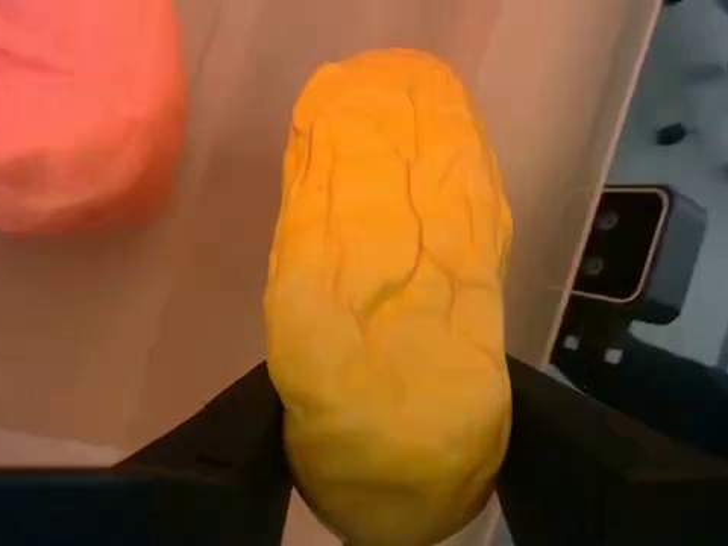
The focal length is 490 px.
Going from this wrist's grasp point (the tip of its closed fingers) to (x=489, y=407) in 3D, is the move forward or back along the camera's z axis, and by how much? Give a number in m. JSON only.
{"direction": "back", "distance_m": 0.035}

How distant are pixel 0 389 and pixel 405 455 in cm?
13.2

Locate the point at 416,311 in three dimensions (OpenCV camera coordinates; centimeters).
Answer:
(0.8, 0.6, 7.6)

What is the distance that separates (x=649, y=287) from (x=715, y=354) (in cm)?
177.2

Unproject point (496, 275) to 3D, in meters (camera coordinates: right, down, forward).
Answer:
(0.022, 0.000, 0.082)

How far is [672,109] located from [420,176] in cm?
166.3

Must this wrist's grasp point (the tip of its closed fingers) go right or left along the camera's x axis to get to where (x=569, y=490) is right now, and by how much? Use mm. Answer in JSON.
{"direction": "right", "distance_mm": 22}

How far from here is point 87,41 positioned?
0.276ft

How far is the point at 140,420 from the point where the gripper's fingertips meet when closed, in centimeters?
9.6

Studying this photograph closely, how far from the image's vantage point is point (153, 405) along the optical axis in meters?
0.157

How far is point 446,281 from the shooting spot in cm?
7.7

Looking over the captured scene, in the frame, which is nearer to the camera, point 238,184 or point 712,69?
point 238,184

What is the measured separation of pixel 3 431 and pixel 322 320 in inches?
5.01

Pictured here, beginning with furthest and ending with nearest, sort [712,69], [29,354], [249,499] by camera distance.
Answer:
[712,69], [29,354], [249,499]

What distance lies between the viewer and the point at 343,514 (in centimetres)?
7.5

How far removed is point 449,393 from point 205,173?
117 mm

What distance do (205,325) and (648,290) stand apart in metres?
0.159

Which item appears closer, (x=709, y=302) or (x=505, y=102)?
(x=505, y=102)

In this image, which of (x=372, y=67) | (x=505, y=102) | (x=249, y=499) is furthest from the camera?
(x=505, y=102)

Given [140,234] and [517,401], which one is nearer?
[517,401]

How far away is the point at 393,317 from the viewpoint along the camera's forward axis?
2.95 inches

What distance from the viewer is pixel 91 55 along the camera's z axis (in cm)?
8.4

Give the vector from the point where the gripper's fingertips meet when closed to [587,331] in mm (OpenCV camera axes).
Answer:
(86, 4, 95)

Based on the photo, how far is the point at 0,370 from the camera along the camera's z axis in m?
0.139

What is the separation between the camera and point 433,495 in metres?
0.073

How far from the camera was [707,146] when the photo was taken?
4.905 feet

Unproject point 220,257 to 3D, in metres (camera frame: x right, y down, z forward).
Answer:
(-0.048, -0.005, 0.162)
